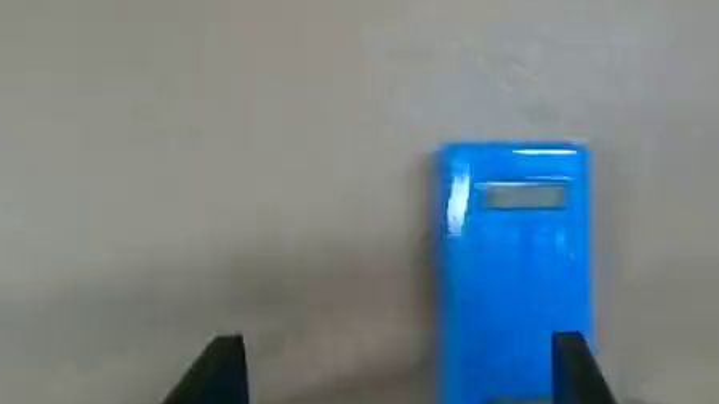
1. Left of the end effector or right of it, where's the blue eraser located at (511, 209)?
right
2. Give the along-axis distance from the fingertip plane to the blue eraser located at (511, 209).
7.4 cm
